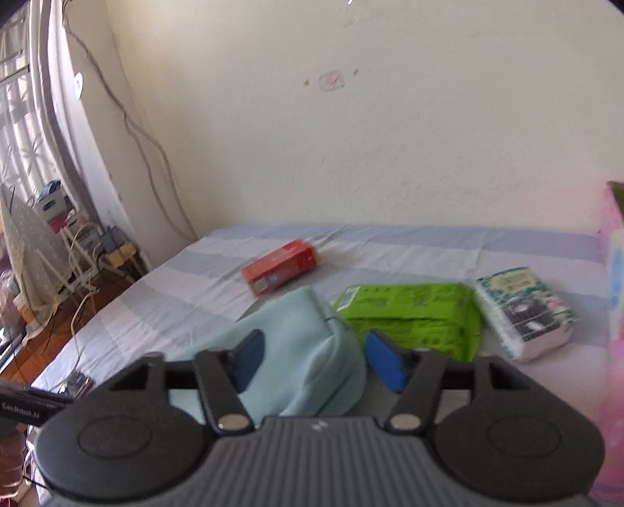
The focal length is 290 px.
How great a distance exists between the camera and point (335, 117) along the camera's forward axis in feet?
1.157

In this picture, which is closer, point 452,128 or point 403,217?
point 452,128

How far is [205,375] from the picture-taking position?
2.97 inches

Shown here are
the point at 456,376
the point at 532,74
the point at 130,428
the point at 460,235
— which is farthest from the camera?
the point at 460,235

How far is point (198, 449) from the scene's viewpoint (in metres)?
0.045

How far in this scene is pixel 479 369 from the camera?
0.250 feet

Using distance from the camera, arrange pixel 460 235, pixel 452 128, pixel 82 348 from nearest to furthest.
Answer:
pixel 452 128 < pixel 460 235 < pixel 82 348

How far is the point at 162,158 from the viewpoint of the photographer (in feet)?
2.124

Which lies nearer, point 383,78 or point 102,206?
point 383,78

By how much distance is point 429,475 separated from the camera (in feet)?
0.128

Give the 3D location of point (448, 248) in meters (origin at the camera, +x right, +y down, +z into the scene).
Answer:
(0.142, -0.023, 0.296)

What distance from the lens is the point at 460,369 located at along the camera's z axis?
8.3 centimetres

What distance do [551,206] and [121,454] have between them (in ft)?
1.287

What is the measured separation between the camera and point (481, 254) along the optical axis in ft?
0.873

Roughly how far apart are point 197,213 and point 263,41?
0.479 meters

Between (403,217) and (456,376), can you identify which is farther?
(403,217)

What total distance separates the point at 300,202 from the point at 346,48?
0.265 meters

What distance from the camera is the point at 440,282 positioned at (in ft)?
0.819

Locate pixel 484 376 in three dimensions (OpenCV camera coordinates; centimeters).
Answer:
(4.8, 3.1, 7.1)

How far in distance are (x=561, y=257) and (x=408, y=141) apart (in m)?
0.223

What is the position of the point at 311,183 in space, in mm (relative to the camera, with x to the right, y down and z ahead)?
(-12, -135, 445)

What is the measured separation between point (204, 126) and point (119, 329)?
0.406 metres

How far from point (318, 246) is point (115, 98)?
2.358 feet
